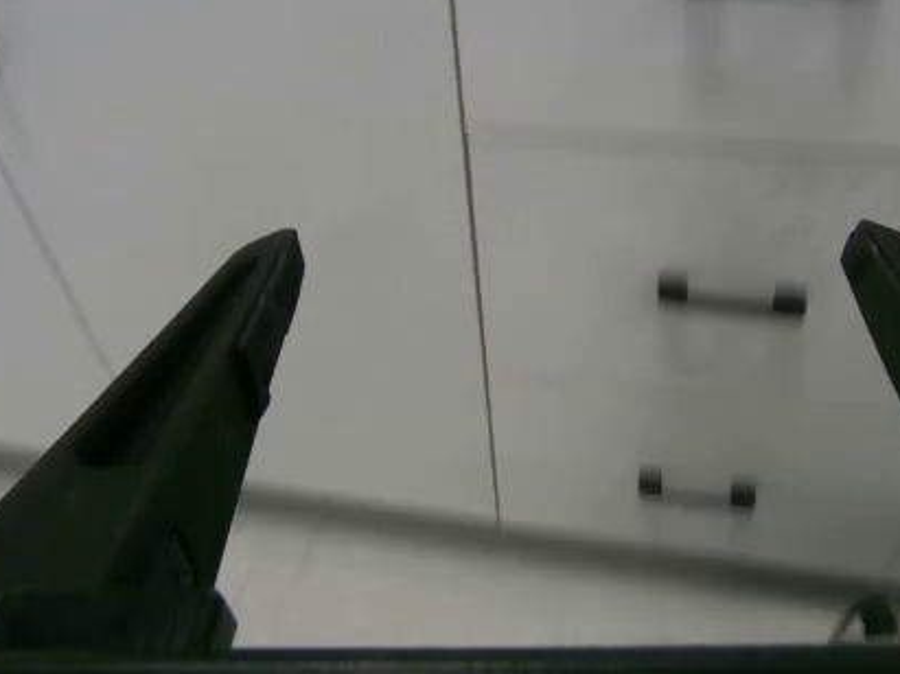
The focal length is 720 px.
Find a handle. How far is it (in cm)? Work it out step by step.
Position in the image: (785, 305)
Endpoints: (659, 289), (807, 303)
Span in pixels = sqrt((807 - 659)^2 + (303 - 289)^2) = 149 px
Actual span ≈ 9.9 cm
Distance = focal length * actual span / span in pixels = 720 * 9.9 / 149 = 47.8 cm
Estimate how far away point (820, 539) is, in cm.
62.8
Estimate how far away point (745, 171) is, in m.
0.442
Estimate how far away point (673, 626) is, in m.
0.727
